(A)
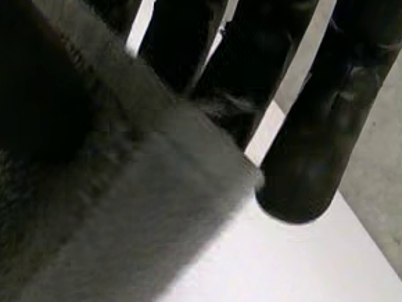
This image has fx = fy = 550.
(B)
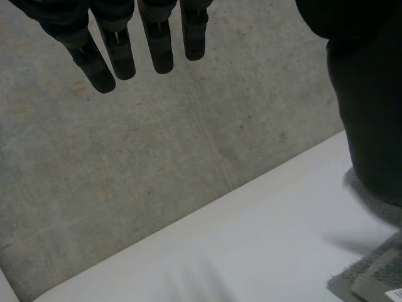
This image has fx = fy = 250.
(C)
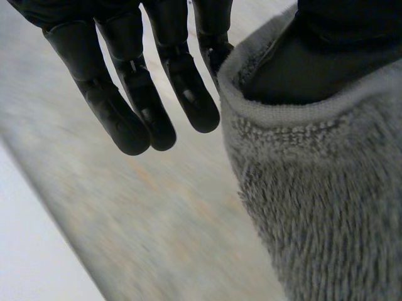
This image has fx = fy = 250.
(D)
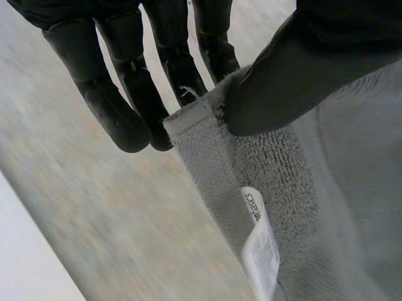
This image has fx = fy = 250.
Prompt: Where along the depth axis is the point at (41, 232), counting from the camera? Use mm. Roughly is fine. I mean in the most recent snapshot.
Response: About 536 millimetres

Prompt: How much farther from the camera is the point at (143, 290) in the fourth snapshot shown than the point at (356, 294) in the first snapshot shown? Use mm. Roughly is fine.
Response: 103 millimetres

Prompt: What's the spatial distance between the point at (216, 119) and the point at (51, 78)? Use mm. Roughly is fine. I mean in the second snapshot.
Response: About 418 millimetres

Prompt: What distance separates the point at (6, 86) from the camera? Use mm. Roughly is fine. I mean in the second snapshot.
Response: About 552 millimetres

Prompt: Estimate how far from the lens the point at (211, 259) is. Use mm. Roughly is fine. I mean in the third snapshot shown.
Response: About 479 millimetres

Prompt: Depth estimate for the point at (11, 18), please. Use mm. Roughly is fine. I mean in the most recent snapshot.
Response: About 598 millimetres

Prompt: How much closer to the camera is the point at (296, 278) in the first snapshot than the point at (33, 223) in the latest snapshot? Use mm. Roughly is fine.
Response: 166 millimetres

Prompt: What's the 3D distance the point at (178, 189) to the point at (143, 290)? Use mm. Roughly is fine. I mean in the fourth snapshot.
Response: About 234 millimetres

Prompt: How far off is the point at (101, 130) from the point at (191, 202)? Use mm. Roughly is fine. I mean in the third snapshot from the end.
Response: About 294 millimetres

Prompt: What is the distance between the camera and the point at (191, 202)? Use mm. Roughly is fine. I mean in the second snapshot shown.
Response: About 663 millimetres

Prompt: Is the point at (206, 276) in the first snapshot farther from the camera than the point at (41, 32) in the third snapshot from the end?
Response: No

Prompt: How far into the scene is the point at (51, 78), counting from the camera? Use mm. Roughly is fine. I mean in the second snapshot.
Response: About 576 millimetres

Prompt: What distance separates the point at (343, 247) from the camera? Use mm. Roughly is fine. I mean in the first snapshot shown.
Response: About 479 millimetres

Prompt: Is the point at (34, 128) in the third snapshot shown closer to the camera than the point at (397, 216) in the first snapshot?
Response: No

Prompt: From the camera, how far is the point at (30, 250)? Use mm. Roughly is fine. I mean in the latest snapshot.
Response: About 481 millimetres

